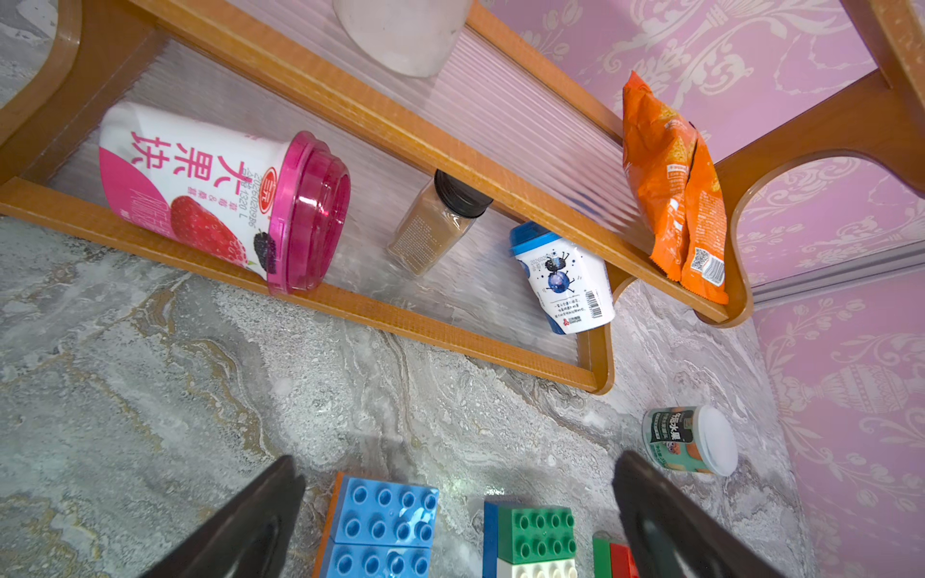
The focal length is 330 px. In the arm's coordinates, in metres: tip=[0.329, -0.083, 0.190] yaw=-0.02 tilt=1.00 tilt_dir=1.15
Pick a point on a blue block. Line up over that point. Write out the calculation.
Blue block: at (383, 514)
Spot straight below the gripper: (332, 450)
Offset right in the image ≈ 0.028 m
Offset up in the image ≈ -0.033 m
Image right, in the arm's axes = (cos(yaw), sin(yaw)) = (cos(-0.02), sin(-0.02)) = (1.000, -0.020)
Image up, in the arm's axes = (-sin(yaw), cos(yaw)) = (0.020, 1.000)
Move = offset right * image right + offset up * image up = 0.028 * (1.000, -0.020) + (-0.033) * (0.020, 1.000) = (0.027, -0.034) m
Target = tip + move = (0.329, -0.083) + (0.027, -0.034) = (0.356, -0.117) m
Distance to move = sqrt(0.027^2 + (-0.034)^2) = 0.043 m
Lined up before moving (within 0.02 m)? 0.043 >= 0.02, so no
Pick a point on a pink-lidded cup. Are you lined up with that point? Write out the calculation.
Pink-lidded cup: at (248, 197)
Spot straight below the gripper: (332, 450)
Offset right in the image ≈ -0.079 m
Offset up in the image ≈ 0.119 m
Image right, in the arm's axes = (cos(yaw), sin(yaw)) = (cos(-0.02), sin(-0.02)) = (1.000, -0.020)
Image up, in the arm's axes = (-sin(yaw), cos(yaw)) = (0.020, 1.000)
Move = offset right * image right + offset up * image up = -0.079 * (1.000, -0.020) + 0.119 * (0.020, 1.000) = (-0.077, 0.121) m
Target = tip + move = (0.329, -0.083) + (-0.077, 0.121) = (0.252, 0.038) m
Distance to move = sqrt((-0.077)^2 + 0.121^2) = 0.143 m
Lined up (within 0.02 m)? 0.143 >= 0.02, so no
